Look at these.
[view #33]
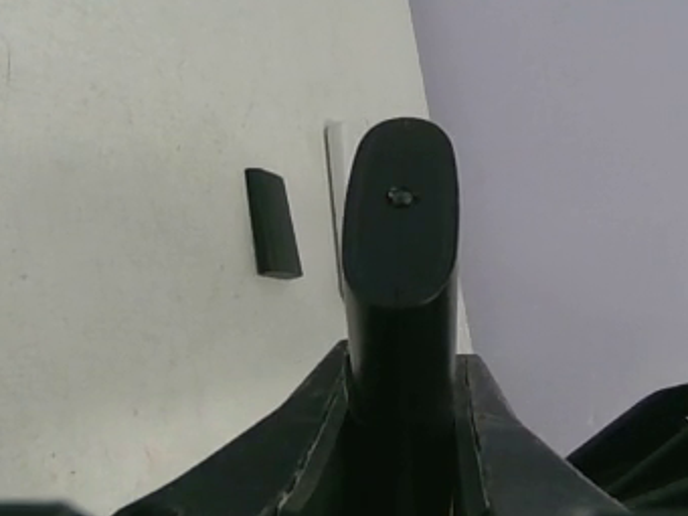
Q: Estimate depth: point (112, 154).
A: Approximately 36.1 cm.
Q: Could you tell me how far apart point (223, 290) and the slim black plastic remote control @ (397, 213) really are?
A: Estimated: 33.4 cm.
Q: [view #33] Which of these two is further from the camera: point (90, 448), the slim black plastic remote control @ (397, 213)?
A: Point (90, 448) sits farther back.
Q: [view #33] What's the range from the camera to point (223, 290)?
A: That's 42.1 cm.
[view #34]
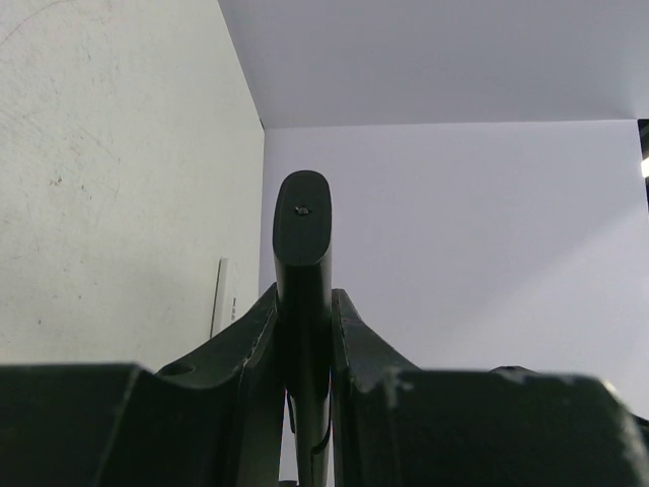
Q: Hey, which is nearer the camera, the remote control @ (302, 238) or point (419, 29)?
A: The remote control @ (302, 238) is closer.
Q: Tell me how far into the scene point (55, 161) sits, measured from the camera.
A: Point (55, 161) sits about 26.2 cm away.
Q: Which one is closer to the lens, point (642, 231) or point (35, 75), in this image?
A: Point (35, 75) is closer to the camera.
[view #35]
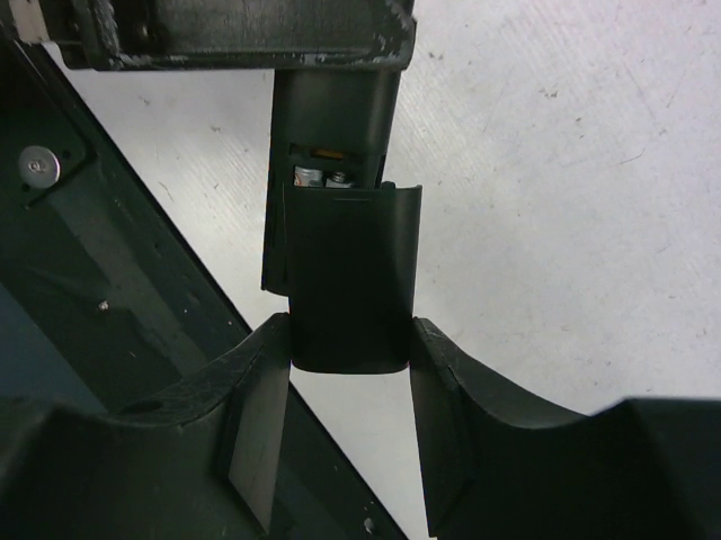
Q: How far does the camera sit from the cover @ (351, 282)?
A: Estimated at 13.1 cm.
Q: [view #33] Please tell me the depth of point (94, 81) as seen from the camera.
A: It's 36.0 cm away.
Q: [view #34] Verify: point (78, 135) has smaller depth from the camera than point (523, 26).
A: Yes.
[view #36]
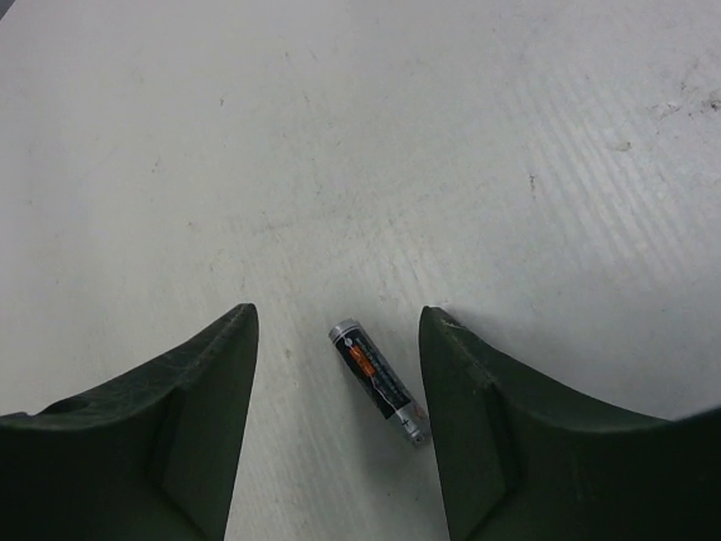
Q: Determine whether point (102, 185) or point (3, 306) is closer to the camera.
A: The nearer one is point (102, 185).
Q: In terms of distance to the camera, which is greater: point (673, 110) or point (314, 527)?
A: Point (314, 527), by depth.
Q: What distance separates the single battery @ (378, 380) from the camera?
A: It's about 15.3 cm away.
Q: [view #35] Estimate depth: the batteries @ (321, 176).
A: The camera is 15.1 cm from the batteries @ (321, 176).
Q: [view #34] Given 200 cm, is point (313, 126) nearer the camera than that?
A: Yes.
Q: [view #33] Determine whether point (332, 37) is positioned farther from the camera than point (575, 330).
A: No.
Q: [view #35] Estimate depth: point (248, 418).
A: Somewhere near 8.8 cm.
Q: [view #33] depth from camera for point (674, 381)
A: Approximately 76.6 cm.
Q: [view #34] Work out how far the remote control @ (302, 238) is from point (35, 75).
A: 25.8 cm or so.
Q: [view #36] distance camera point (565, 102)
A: I'd say 13.7 cm.
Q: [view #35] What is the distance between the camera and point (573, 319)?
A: Looks like 32.1 cm.
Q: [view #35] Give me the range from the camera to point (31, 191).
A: Roughly 31.5 cm.
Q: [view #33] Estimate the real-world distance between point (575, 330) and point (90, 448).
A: Around 59.6 cm.
